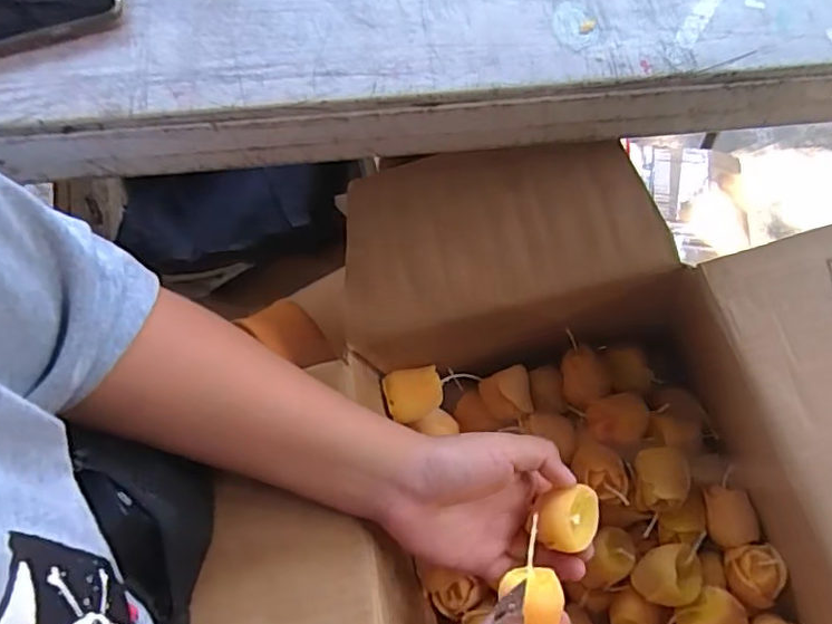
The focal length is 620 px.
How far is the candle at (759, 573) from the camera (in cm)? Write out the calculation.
Edges: (756, 544), (756, 611)
True size ~ 4.4 cm
Size in the image = 611 - 544 = 67 px
Depth = focal length * true size / size in the image = 620 * 4.4 / 67 = 40.7 cm
